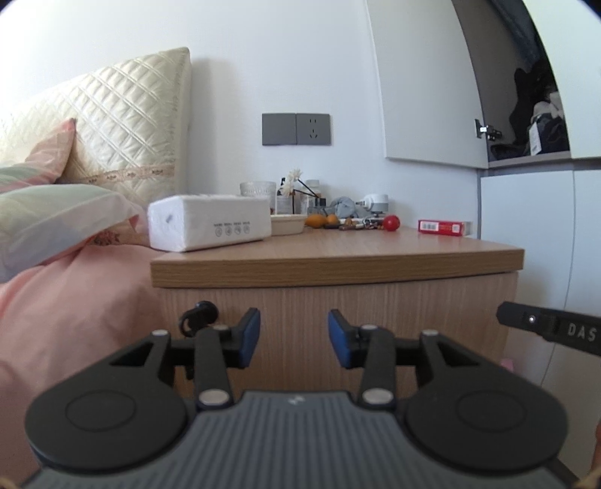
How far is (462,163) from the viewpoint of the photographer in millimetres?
684

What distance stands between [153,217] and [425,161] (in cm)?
68.1

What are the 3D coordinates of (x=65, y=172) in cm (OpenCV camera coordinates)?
(-56.5, -18.7, 47.5)

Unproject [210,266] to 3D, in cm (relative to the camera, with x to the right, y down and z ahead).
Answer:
(-7.6, 1.4, 23.3)

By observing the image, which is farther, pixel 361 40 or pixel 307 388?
pixel 361 40

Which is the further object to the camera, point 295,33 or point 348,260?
point 295,33

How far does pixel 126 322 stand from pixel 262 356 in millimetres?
180

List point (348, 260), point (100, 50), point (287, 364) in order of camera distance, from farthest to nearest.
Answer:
1. point (100, 50)
2. point (287, 364)
3. point (348, 260)

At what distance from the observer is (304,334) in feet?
0.84

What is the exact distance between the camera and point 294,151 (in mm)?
674

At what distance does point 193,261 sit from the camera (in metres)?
0.23

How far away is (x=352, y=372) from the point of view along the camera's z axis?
264 mm

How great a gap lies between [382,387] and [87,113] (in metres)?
0.78

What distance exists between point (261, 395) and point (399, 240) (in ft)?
1.06

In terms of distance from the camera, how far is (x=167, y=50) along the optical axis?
51.8 cm

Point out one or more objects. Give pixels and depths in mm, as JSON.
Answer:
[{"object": "wooden nightstand", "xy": [338, 260], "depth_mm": 238}, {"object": "white tissue pack", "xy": [209, 222], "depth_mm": 291}, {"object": "white wardrobe", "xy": [537, 241], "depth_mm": 494}, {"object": "red ball", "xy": [391, 222], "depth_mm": 479}, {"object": "red box", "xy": [444, 227], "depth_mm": 403}, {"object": "tray", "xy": [287, 225], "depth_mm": 443}]

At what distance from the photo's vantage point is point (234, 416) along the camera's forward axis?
0.05 metres

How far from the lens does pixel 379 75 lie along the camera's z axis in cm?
63.3
